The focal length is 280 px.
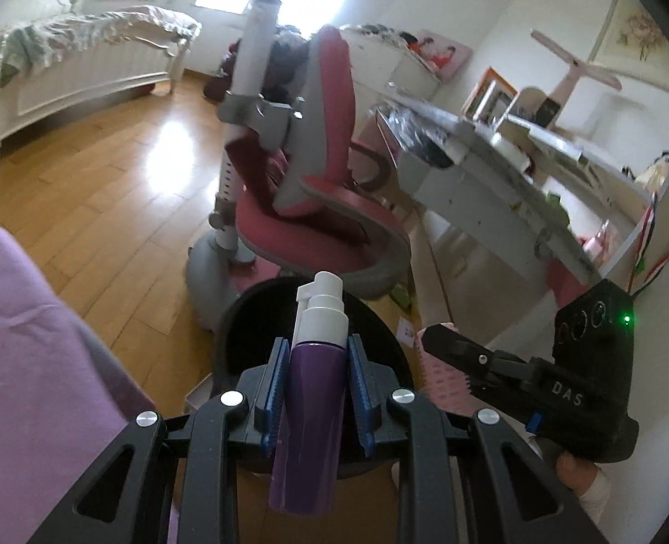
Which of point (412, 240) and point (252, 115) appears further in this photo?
point (412, 240)

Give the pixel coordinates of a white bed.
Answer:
(73,62)

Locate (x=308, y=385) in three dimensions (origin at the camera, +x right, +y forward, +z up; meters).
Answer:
(-0.009, 0.098, -0.042)

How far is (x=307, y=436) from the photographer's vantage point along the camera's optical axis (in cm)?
8.9

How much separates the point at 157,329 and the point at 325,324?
76.6 cm

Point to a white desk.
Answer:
(485, 162)

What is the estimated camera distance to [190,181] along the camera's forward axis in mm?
1205

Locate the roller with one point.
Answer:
(443, 382)

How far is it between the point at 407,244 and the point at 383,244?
119 millimetres

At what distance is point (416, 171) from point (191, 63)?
358.8cm

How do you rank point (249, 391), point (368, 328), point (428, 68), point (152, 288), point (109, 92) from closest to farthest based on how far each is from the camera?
point (249, 391)
point (368, 328)
point (152, 288)
point (109, 92)
point (428, 68)

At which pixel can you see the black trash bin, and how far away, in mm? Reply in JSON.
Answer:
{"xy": [251, 309], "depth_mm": 364}

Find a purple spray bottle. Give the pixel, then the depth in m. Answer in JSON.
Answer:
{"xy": [311, 410], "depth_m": 0.093}

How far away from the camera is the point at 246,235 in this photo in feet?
1.929

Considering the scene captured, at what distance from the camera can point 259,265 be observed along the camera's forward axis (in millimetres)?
856

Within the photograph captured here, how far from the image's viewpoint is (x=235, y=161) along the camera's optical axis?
19.81 inches

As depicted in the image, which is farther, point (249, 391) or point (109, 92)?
point (109, 92)

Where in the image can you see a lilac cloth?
(27, 359)

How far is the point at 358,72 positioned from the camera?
71.14 inches

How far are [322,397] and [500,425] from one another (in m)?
0.063

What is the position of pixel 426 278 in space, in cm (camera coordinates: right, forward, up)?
(36.2, 107.6, -2.4)

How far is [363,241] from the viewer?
60.6 centimetres

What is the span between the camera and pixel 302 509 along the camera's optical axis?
0.240ft
